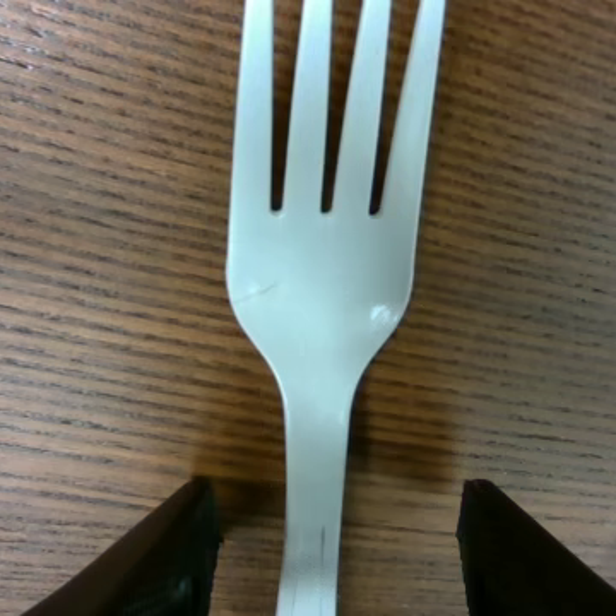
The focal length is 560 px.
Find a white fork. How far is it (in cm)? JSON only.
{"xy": [320, 266], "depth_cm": 8.3}
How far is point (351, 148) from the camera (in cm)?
7.8
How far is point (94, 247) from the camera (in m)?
0.078
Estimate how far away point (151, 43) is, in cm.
7.0
